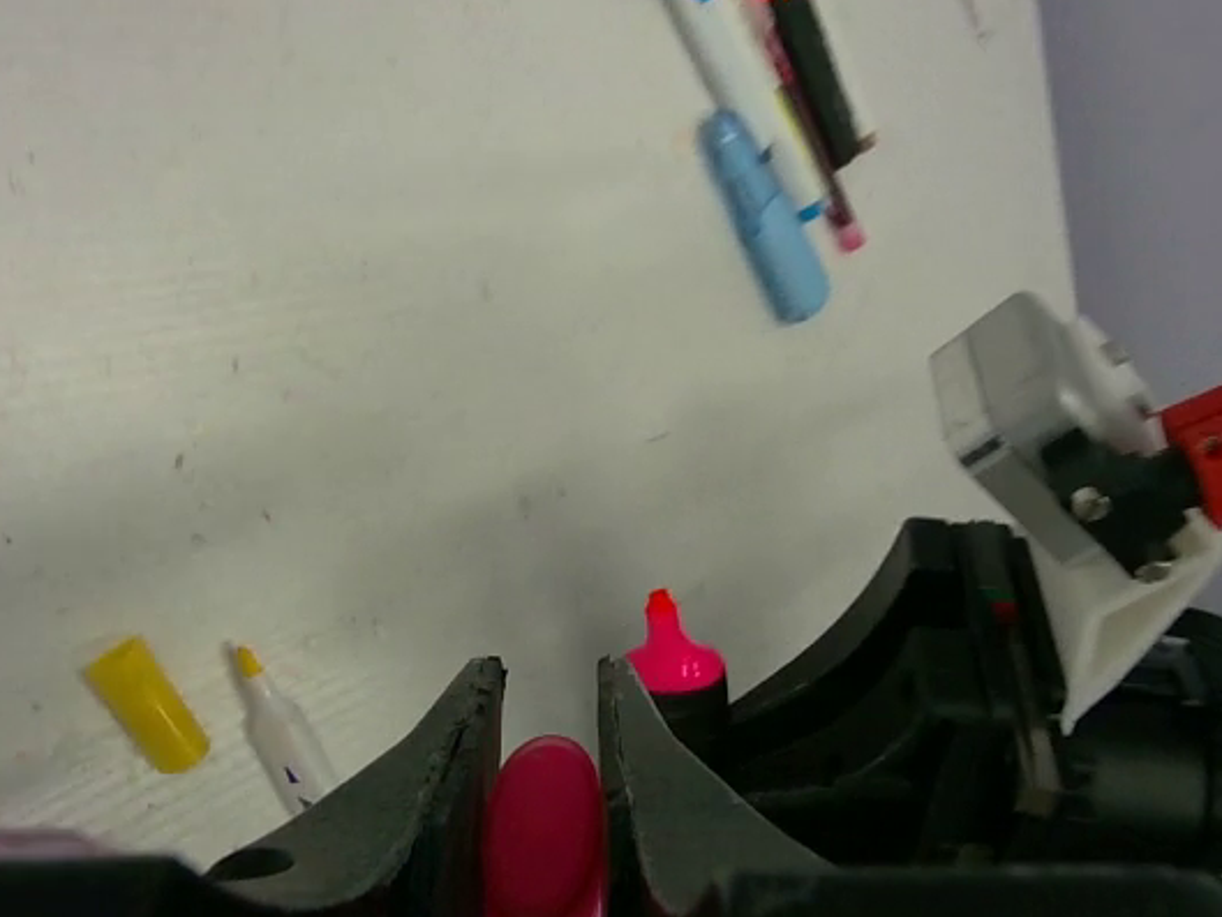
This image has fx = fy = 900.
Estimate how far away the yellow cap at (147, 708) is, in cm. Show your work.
Real size ~ 3.1 cm
Edge pixels: (111, 652), (186, 768)
Size in pixels = sqrt((186 - 111)**2 + (768 - 652)**2) = 138 px
Distance from the camera = focal length * real size / size in pixels = 900 * 3.1 / 138 = 20.2 cm
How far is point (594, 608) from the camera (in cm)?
29.6
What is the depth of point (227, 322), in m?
0.22
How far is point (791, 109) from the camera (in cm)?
36.1
